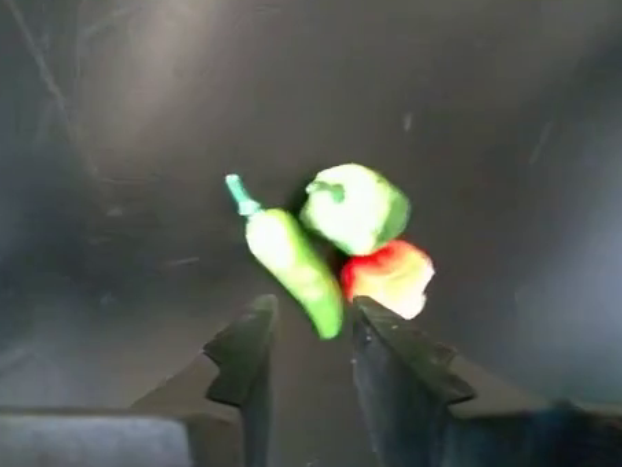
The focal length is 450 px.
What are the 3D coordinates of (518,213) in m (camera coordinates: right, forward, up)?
(0.093, 0.207, 0.009)

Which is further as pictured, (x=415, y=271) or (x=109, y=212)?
(x=415, y=271)

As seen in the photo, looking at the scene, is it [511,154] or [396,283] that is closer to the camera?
[396,283]

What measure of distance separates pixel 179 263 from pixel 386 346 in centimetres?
8.0

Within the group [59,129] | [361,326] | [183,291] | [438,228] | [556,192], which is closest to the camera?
[361,326]

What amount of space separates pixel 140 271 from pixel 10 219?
0.038 meters

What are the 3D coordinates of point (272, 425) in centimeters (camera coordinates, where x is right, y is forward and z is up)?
(-1.4, 15.8, -6.9)

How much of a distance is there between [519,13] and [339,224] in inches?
5.21

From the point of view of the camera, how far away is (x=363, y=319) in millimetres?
95

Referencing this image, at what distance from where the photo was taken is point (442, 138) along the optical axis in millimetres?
183

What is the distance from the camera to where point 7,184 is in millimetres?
114

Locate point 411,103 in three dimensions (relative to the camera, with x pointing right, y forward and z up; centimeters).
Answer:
(3.8, 17.4, 5.0)

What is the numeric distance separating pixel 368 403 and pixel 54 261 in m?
0.093

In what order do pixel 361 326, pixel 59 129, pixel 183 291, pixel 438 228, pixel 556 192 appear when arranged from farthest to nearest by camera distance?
1. pixel 556 192
2. pixel 438 228
3. pixel 183 291
4. pixel 59 129
5. pixel 361 326

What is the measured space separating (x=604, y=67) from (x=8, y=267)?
26.6 cm

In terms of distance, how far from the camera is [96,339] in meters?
0.128

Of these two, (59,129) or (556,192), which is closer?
(59,129)

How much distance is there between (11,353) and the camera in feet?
0.386

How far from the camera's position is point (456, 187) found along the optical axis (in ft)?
0.618

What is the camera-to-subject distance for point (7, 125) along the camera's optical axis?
113 millimetres

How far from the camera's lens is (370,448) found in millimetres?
180

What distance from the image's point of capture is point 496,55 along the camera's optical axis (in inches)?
7.59

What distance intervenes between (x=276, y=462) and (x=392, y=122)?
0.436 ft
